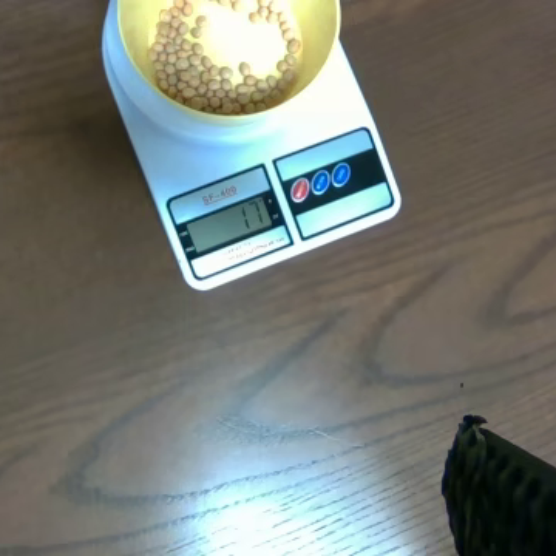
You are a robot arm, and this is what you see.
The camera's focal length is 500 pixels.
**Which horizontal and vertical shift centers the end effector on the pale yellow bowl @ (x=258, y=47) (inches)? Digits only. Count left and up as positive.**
(-0.9, 2.5)

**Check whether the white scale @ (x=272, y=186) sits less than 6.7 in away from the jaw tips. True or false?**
false

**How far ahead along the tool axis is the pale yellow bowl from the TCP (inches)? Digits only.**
10.5

